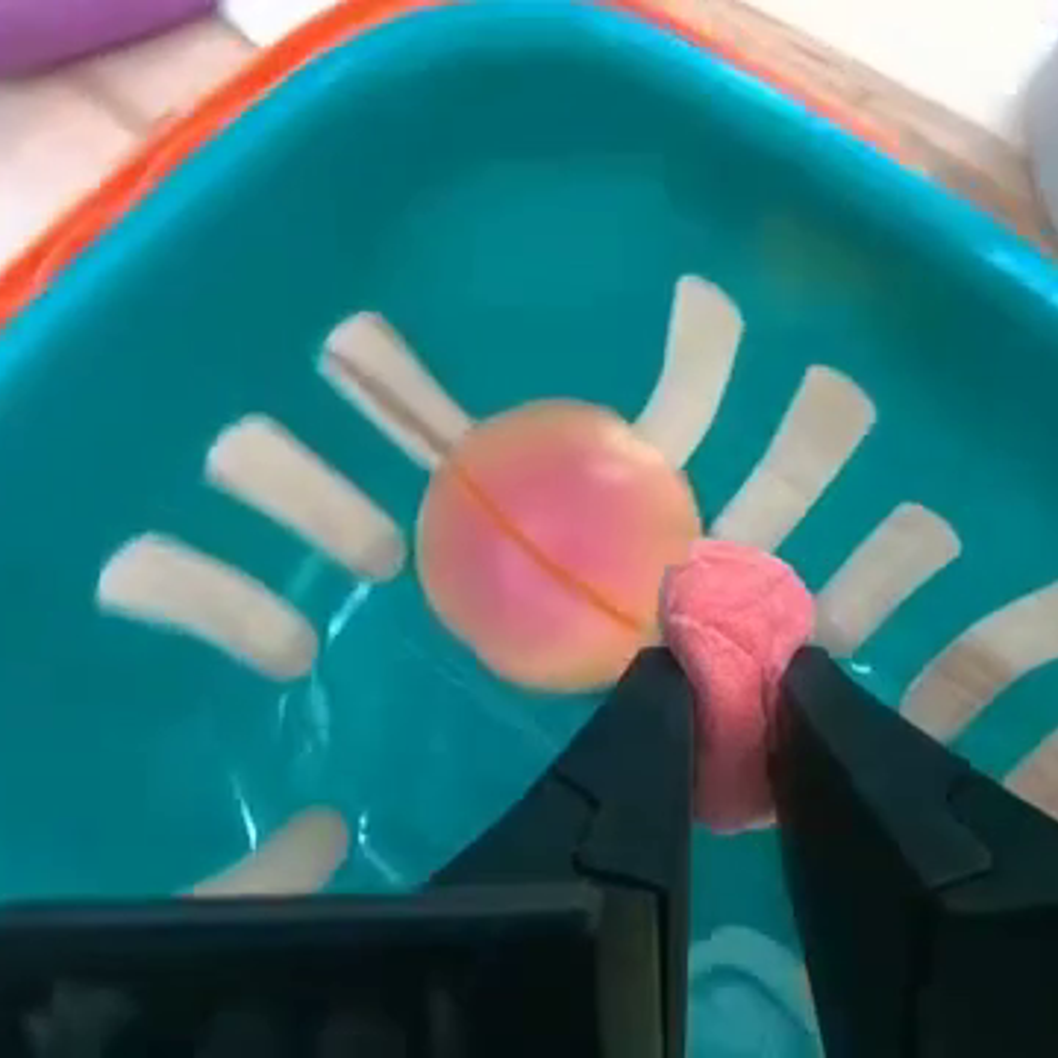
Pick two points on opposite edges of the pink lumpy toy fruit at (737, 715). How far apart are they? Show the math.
Real size ≈ 3.4 cm
Edge pixels: (737, 545), (737, 830)
Size in the image = 830 - 545 = 285 px
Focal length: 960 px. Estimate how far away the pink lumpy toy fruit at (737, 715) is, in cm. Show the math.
Depth = focal length × real size / size in the image = 960 × 3.4 / 285 = 11.5 cm
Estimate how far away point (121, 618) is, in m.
0.162
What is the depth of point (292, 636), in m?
0.197
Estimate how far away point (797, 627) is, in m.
0.112
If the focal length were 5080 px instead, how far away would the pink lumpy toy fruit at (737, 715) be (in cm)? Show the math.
Depth = focal length × real size / size in the image = 5080 × 3.4 / 285 = 60.6 cm
